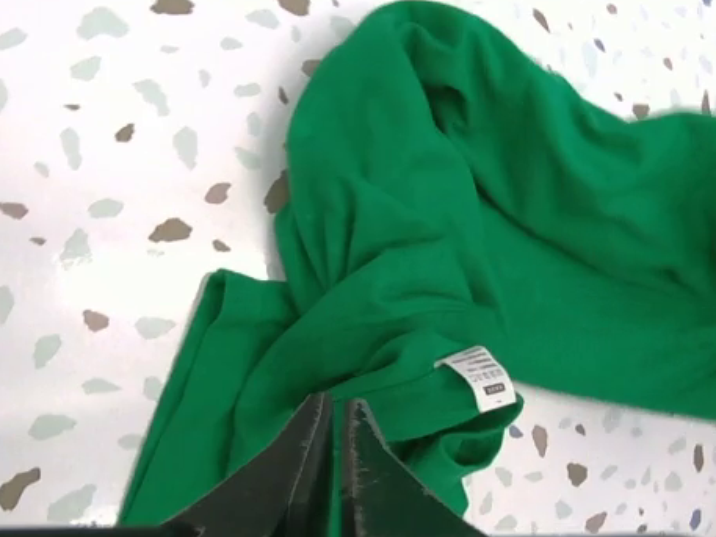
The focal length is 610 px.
Find the distance between the spot at pixel <571, 61> and the camera. Give it in inches.
16.3 in
If I'm looking through this camera, how far away is the spot at pixel <353, 254>, in inches?
10.9 in
what is distance of the spot at pixel <486, 451> to the camera
Give it in inches.
10.8 in
So how far away from us is the spot at pixel <469, 420> in this picture, in inches?
10.2 in
